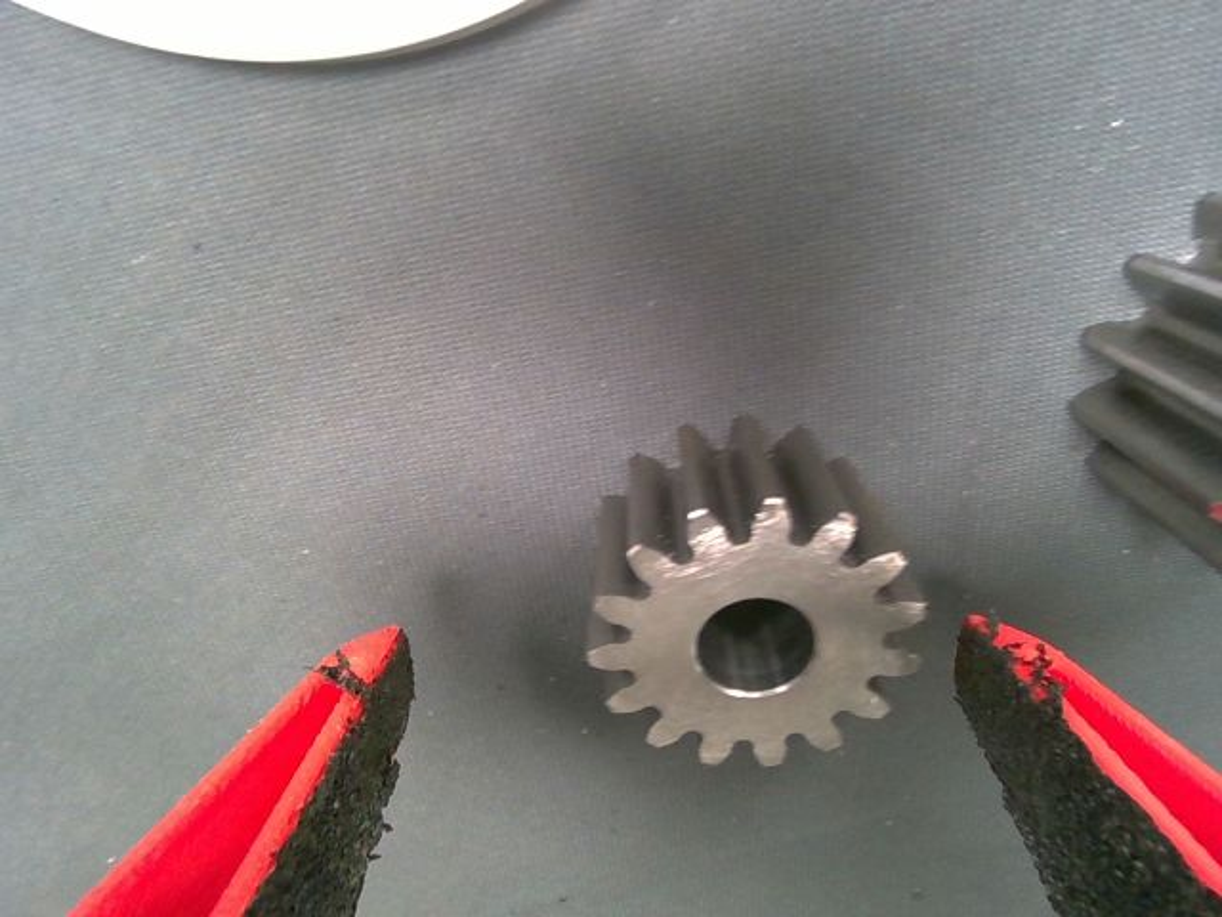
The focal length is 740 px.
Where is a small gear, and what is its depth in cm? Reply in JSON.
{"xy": [749, 593], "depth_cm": 8.9}
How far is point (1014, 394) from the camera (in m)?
0.10
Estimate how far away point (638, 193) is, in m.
0.09
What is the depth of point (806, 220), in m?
0.09
